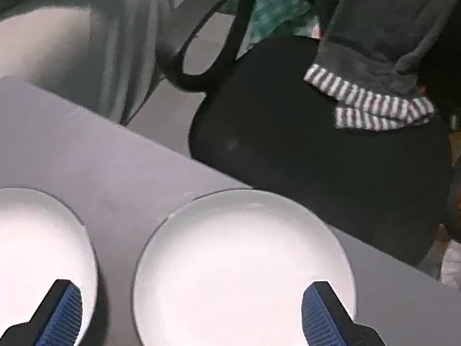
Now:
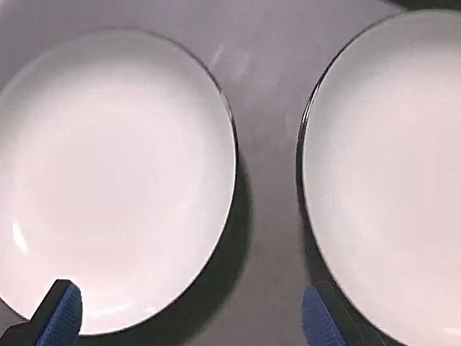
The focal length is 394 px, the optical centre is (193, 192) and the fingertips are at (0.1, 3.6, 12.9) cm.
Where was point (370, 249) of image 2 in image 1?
out of view
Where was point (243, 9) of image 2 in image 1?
[112, 176]
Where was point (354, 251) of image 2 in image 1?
out of view
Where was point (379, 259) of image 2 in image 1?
out of view
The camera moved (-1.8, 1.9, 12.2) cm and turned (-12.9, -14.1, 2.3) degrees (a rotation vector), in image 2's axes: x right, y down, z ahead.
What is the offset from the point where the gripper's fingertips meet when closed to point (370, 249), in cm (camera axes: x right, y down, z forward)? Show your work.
In image 1: out of view, so can't triangulate
Estimated depth ≈ 16.1 cm
Right of the camera ≈ 7.9 cm
Down from the camera ≈ 2.5 cm
Offset = (right, down, depth) - fingertips = (7.9, 2.5, 16.1) - (0.1, 3.6, 12.9) = (7.8, -1.1, 3.2) cm
Is that point where the fingertips would close? no
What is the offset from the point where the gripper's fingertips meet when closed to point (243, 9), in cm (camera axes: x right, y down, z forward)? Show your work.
In image 1: (112, 176)
Lens distortion: too large to triangulate
Estimated depth ≈ 22.2 cm
Right of the camera ≈ 3.0 cm
Down from the camera ≈ -11.2 cm
Offset = (right, down, depth) - fingertips = (3.0, -11.2, 22.2) - (0.1, 3.6, 12.9) = (2.9, -14.8, 9.3) cm
Is that point where the fingertips would close? no
